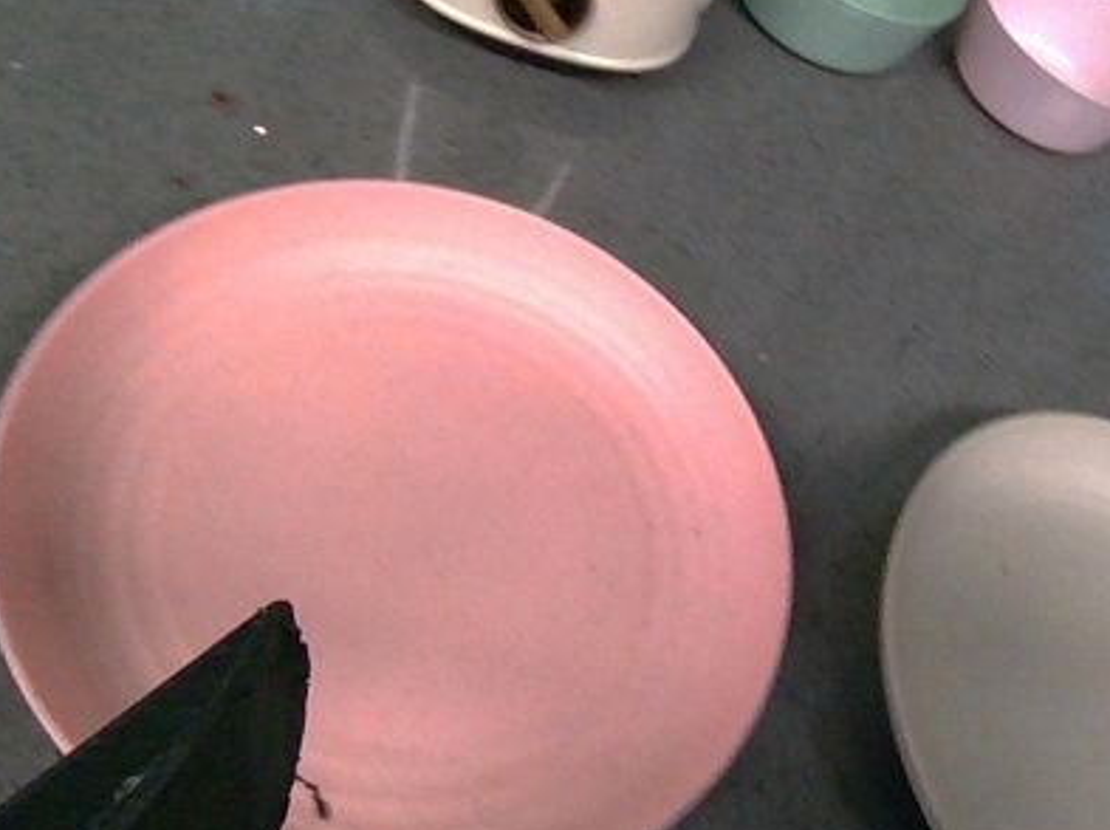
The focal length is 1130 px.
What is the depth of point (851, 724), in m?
0.36
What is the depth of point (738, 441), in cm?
38.0
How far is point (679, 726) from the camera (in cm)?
32.0
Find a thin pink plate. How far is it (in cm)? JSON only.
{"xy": [391, 407], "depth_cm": 36.3}
